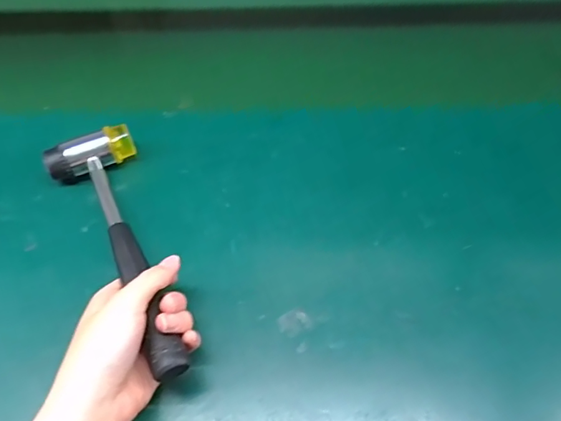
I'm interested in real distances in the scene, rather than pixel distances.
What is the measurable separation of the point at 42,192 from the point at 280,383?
285 mm

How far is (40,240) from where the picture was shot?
0.40m

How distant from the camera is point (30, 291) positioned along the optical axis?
0.38 meters

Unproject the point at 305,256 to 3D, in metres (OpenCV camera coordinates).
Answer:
(0.021, 0.040, 0.394)

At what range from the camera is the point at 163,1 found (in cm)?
90.1

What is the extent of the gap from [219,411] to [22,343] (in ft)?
0.55

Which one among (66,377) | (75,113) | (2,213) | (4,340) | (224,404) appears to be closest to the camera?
(66,377)

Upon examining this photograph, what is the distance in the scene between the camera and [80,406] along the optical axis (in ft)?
0.85

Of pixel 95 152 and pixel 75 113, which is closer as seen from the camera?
pixel 95 152

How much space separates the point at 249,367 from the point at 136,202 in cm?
19.1

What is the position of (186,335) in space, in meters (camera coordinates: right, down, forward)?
(-0.063, 0.084, 0.308)

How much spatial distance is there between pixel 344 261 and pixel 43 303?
0.814ft

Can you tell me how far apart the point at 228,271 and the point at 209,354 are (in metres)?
0.07

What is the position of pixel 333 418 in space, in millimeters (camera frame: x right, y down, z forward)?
(36, 143, 318)

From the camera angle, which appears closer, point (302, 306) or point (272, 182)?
point (302, 306)

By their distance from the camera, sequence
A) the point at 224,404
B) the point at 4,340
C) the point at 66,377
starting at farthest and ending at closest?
the point at 4,340 → the point at 224,404 → the point at 66,377

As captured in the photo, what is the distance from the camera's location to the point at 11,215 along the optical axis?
1.378 feet

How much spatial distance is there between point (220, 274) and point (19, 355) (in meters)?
0.17

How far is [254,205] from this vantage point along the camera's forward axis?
0.42 meters

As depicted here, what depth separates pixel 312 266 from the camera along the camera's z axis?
388 mm

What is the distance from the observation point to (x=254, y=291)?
0.37 m

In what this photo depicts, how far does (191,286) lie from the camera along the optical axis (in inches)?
14.90

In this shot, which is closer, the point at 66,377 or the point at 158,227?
the point at 66,377
